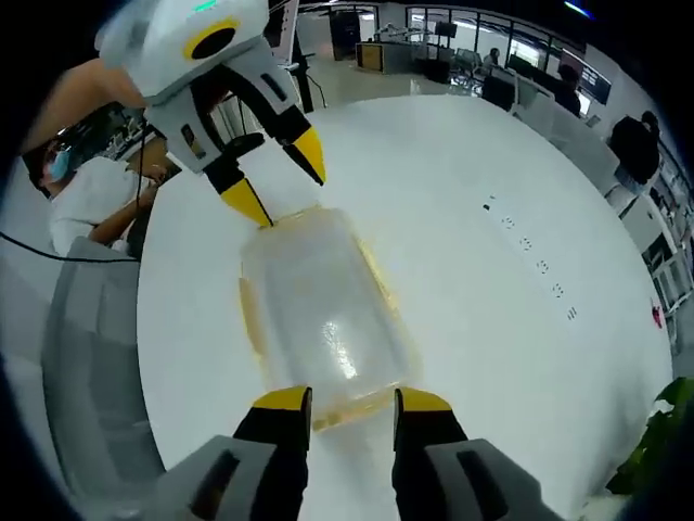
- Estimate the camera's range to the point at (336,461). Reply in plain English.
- It's roughly 167 millimetres from the lens.
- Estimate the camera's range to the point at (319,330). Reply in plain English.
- It's roughly 230 millimetres from the lens.
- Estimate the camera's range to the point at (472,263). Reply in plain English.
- It's roughly 252 millimetres from the lens.
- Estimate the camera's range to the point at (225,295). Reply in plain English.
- It's roughly 258 millimetres from the lens.
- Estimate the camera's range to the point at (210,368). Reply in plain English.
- It's roughly 215 millimetres from the lens.
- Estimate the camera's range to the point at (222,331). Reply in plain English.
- It's roughly 236 millimetres from the lens.
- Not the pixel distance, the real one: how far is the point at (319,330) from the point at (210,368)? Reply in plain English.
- Best guess: 139 millimetres.
